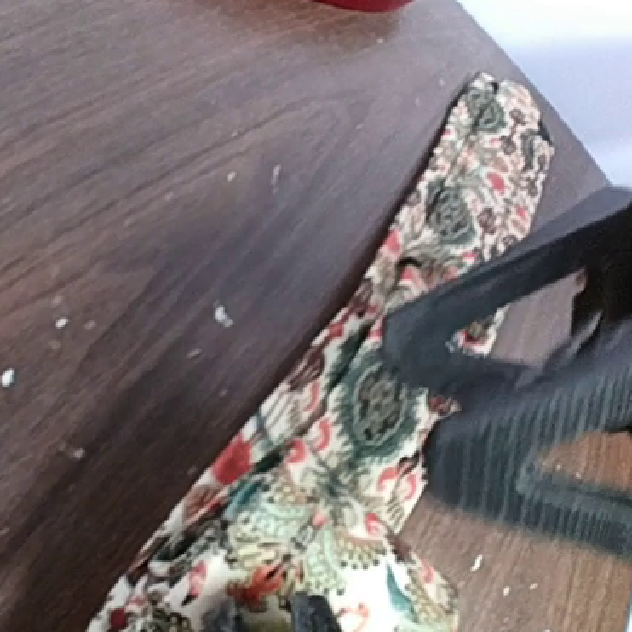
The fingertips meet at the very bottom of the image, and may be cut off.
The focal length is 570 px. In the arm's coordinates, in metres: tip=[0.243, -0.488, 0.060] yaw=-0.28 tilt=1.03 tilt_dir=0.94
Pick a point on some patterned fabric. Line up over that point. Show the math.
Patterned fabric: at (304, 505)
Going straight down, the gripper lands at: (273, 617)
Error right in the image ≈ 0.001 m
Error up in the image ≈ 0.020 m
Image right, in the arm's axes = (cos(yaw), sin(yaw)) = (cos(-0.28), sin(-0.28)) = (0.961, -0.276)
Image up, in the arm's axes = (-sin(yaw), cos(yaw)) = (0.276, 0.961)
Move = error right * image right + error up * image up = 0.001 * (0.961, -0.276) + 0.020 * (0.276, 0.961) = (0.006, 0.019) m
Goal = tip + move = (0.243, -0.488) + (0.006, 0.019) = (0.249, -0.469) m
Distance to move = sqrt(0.006^2 + 0.019^2) = 0.01992 m
Lined up before moving (within 0.02 m)? 0.01992 < 0.02, so yes
